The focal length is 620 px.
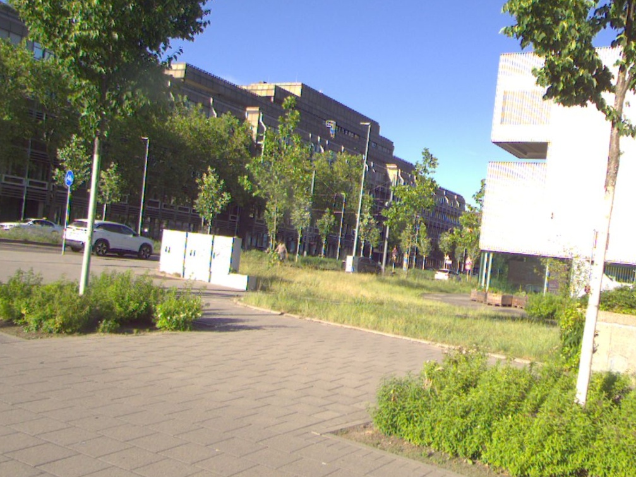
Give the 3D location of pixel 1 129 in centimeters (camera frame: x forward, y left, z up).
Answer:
(6216, 2784, 928)

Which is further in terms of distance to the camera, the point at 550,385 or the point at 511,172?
the point at 511,172

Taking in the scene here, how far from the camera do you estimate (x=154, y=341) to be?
8.19 m

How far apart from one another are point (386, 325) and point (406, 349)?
5.85ft

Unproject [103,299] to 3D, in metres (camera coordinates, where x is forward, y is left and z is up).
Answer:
(9.14, 2.88, -0.82)

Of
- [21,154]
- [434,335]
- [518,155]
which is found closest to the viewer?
[434,335]

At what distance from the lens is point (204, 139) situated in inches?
3055

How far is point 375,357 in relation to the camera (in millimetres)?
8311

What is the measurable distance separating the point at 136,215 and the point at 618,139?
81.6 metres

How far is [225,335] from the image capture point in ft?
29.8

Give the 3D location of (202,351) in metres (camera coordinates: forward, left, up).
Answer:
(7.70, 1.34, -1.31)

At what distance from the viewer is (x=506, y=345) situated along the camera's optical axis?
32.3 feet

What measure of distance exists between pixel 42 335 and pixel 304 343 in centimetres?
319

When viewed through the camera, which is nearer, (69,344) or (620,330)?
(69,344)

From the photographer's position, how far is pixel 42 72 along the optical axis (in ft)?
197

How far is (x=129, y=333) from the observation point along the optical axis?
28.2 feet

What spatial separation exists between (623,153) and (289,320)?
7606 millimetres

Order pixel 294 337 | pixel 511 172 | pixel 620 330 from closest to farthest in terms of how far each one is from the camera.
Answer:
pixel 620 330 < pixel 294 337 < pixel 511 172

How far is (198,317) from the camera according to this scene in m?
9.00

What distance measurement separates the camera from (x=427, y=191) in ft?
121

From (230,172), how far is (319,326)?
237 ft

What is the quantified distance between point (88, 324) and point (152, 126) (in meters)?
2.93

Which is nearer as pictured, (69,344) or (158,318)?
(69,344)
